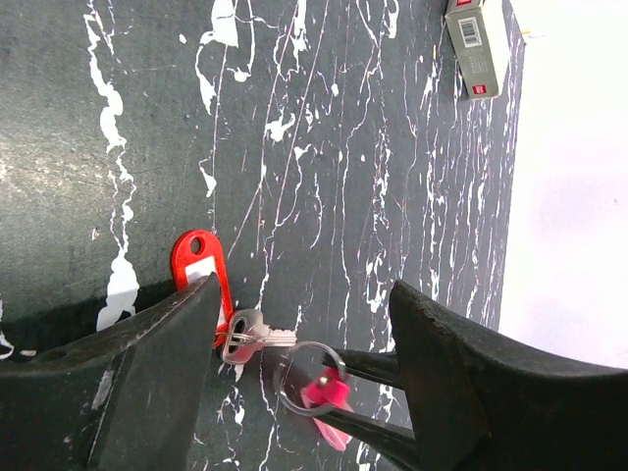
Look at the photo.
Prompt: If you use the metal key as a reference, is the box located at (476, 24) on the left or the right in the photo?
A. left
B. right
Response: B

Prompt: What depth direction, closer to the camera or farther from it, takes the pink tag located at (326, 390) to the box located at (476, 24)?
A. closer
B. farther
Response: B

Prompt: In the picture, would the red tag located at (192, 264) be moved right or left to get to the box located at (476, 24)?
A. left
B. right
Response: B

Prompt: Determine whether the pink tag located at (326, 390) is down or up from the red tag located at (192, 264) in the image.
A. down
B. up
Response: A

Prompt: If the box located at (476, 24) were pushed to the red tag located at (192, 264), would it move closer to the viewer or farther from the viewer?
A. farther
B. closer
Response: B

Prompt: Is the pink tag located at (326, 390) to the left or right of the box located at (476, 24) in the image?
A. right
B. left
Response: B

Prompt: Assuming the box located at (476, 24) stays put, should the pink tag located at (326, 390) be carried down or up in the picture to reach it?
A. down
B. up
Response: B

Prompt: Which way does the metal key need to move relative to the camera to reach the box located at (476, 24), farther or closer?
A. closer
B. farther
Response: B

